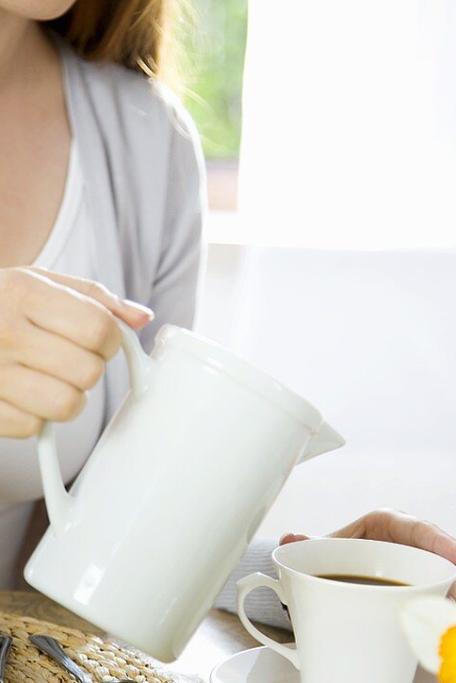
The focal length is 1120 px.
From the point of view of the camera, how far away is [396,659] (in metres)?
0.67

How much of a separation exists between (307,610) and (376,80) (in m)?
1.60

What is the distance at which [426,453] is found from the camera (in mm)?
2259

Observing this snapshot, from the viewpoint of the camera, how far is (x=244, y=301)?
2251 mm

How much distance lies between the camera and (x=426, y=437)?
2.26m

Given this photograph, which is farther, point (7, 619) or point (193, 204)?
point (193, 204)

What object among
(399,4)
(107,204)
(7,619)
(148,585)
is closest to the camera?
(148,585)

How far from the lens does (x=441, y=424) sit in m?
2.23

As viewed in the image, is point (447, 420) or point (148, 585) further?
point (447, 420)

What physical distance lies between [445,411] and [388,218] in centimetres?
40

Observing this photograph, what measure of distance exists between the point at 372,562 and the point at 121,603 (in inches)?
8.6

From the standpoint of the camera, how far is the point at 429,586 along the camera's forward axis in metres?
0.67

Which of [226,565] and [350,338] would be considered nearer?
[226,565]

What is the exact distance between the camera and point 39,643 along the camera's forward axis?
30.8 inches

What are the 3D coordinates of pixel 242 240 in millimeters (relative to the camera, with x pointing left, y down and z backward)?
(-29, -200, -2233)

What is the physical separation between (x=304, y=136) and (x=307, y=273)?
284 mm

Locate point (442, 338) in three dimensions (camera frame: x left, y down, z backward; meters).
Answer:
(-0.43, -0.01, -2.24)

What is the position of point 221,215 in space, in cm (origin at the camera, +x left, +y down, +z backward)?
(1, -30, -271)

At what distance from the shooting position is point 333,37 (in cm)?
209

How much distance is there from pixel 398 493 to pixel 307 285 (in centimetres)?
46

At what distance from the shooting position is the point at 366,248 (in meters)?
2.23

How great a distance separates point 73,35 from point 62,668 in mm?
810

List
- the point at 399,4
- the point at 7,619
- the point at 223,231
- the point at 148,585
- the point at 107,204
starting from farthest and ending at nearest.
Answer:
the point at 223,231 → the point at 399,4 → the point at 107,204 → the point at 7,619 → the point at 148,585
